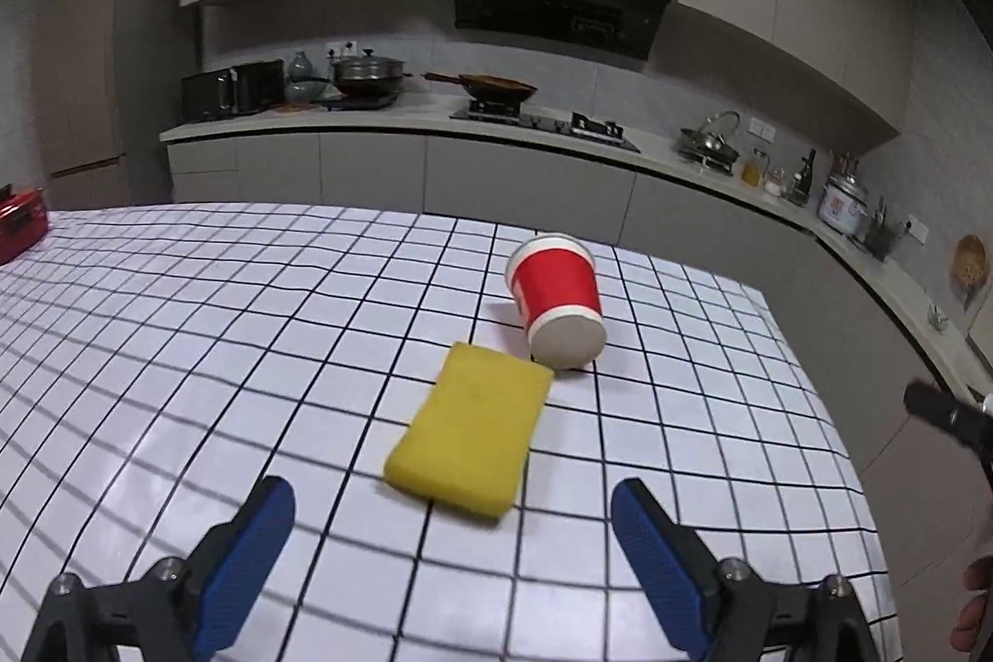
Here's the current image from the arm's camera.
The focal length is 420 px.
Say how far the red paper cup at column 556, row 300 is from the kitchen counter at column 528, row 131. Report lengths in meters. 1.323 m
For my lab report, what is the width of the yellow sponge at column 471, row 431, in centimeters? 6.1 cm
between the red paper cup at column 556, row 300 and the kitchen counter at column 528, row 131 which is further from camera the kitchen counter
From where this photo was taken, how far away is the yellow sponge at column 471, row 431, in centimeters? 21.5 cm
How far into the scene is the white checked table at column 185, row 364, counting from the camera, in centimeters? 26.6 cm
